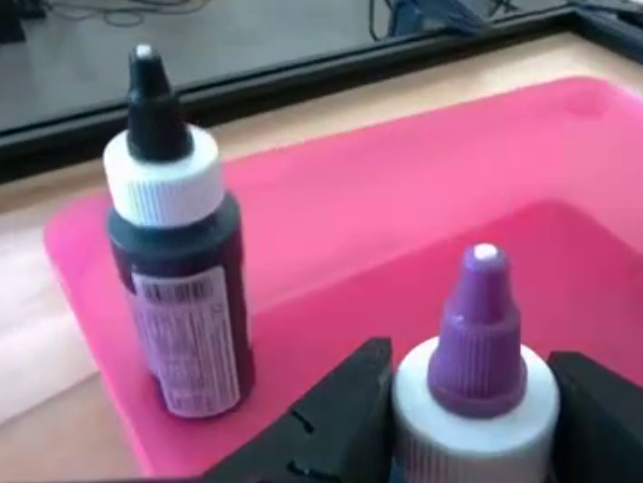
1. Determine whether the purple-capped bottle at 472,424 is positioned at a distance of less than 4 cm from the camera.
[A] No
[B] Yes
A
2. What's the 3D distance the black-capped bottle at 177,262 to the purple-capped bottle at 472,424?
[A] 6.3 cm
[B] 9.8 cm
B
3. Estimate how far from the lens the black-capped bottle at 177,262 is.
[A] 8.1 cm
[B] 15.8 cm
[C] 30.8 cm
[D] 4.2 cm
B
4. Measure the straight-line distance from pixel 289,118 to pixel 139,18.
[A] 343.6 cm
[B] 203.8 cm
B
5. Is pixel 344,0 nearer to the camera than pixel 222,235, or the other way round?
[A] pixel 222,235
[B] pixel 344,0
A
